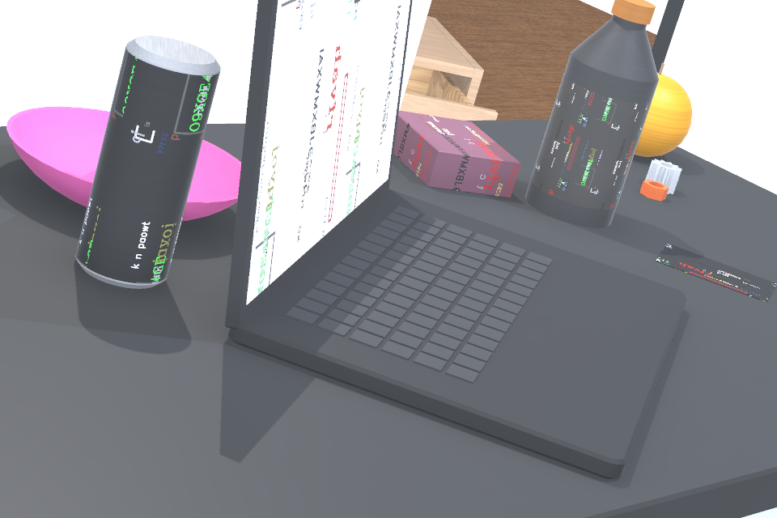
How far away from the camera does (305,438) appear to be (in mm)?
979

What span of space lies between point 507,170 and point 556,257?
5.98 inches

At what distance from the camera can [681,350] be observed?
1261mm

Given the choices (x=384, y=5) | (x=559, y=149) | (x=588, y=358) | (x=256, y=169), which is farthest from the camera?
(x=559, y=149)

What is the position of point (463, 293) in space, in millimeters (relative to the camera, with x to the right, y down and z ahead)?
(46, 21, 1210)

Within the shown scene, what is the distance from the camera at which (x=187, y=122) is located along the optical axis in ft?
3.504

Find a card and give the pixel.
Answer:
[716,272]

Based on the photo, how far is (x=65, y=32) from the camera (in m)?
1.663

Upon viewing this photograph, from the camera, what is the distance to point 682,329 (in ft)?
4.271

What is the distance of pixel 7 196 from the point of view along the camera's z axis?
3.880ft

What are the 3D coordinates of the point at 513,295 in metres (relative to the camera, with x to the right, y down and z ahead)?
(0.078, 0.023, 1.230)

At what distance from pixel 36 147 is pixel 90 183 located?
10.1cm

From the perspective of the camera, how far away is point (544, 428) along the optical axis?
1.044 meters

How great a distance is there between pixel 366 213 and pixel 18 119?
237 mm

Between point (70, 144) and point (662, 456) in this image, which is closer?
point (662, 456)

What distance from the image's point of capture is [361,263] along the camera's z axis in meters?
1.206

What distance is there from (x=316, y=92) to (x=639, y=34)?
1.260 feet

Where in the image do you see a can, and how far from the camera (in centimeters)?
(147, 161), 106.9 centimeters

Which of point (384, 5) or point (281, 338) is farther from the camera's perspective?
point (384, 5)
